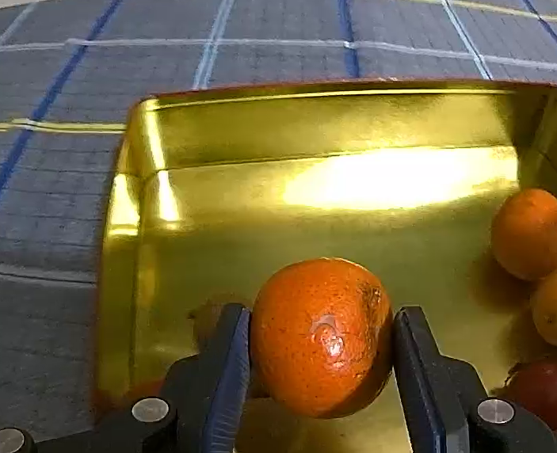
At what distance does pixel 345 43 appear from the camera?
13.80 inches

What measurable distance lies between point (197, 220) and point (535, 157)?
19.9 centimetres

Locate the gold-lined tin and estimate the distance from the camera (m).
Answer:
[160, 162], 0.245 m

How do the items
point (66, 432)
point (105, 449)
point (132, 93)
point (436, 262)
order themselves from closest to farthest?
1. point (105, 449)
2. point (66, 432)
3. point (436, 262)
4. point (132, 93)

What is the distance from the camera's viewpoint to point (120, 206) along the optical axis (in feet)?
0.61

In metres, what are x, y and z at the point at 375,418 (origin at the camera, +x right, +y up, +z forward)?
(0.035, -0.072, 0.170)

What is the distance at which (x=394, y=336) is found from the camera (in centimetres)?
11.2

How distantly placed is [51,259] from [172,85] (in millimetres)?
150

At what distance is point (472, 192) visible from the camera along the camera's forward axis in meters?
0.25

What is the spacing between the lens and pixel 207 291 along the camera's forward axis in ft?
0.68

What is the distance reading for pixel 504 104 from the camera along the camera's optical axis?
0.793 feet

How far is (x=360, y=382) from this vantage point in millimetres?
106

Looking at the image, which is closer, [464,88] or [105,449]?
[105,449]

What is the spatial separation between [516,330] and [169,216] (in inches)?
6.69

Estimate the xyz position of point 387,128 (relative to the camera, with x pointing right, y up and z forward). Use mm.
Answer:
(57, 51, 249)

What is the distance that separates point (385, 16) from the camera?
386mm

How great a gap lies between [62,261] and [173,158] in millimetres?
77

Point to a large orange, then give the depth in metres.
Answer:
(322, 348), 0.105 metres

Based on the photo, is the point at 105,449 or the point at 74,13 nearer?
the point at 105,449
